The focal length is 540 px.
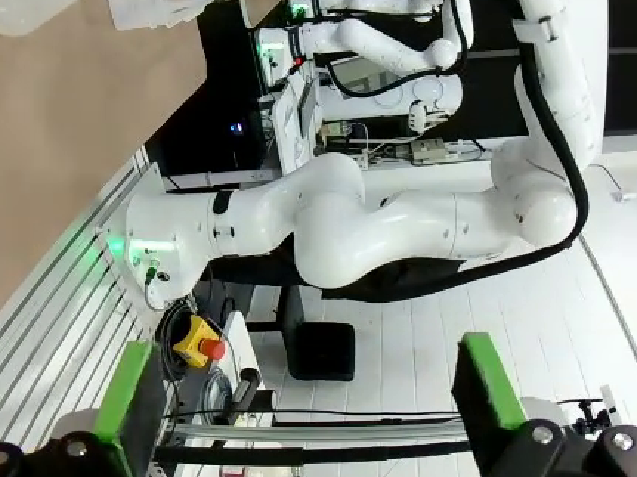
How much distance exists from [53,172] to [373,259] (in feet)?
1.49

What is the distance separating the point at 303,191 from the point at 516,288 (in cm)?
287.7

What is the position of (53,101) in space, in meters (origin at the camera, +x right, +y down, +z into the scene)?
(-0.261, -0.132, 0.470)

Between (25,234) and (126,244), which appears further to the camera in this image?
(126,244)

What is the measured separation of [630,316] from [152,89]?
126.25 inches

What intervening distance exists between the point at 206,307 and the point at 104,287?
0.41m

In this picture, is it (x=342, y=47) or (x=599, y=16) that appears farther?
(x=599, y=16)

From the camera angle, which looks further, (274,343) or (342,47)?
(274,343)

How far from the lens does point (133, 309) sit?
2.832 feet

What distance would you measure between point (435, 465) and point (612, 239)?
7.341 ft

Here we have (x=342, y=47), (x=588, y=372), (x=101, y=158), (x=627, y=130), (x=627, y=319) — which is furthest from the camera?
(x=627, y=130)

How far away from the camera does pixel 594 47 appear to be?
3984 mm

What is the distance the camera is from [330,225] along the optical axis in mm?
745

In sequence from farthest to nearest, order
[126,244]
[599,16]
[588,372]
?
[599,16]
[588,372]
[126,244]

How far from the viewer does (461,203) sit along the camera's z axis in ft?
2.58

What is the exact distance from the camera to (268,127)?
2985 millimetres

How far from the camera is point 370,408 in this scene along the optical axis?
109.86 inches

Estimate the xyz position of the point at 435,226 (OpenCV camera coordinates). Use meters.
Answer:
(0.172, -0.016, 0.776)

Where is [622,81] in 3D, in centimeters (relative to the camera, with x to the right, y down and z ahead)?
(286.2, -142.0, 429.2)

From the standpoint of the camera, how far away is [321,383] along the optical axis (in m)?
2.98

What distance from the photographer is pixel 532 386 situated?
2709mm

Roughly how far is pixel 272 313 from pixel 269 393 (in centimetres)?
208.6

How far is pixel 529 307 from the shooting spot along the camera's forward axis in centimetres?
319.5
